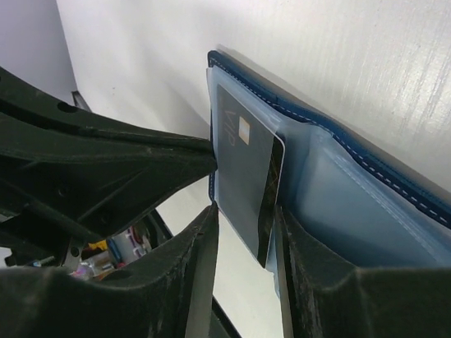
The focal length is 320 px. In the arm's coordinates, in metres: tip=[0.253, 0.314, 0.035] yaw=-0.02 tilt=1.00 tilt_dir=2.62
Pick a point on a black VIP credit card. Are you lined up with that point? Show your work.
Black VIP credit card: at (250, 151)
Where the gripper would land if it went straight down: (259, 207)
Error right in the picture: about -0.005 m
Error up in the picture: about 0.027 m
Picture right, in the arm's axes = (cos(yaw), sin(yaw)) = (cos(-0.02), sin(-0.02)) = (1.000, -0.020)
Picture up, in the arm's axes = (-sin(yaw), cos(yaw)) = (0.020, 1.000)
Move = error right * picture right + error up * picture up = -0.005 * (1.000, -0.020) + 0.027 * (0.020, 1.000) = (-0.004, 0.027) m
Target = tip + move = (0.253, 0.314) + (-0.004, 0.027) = (0.249, 0.341) m
Distance to move = sqrt((-0.004)^2 + 0.027^2) = 0.027 m
Lined up (within 0.02 m)? 0.027 >= 0.02, so no
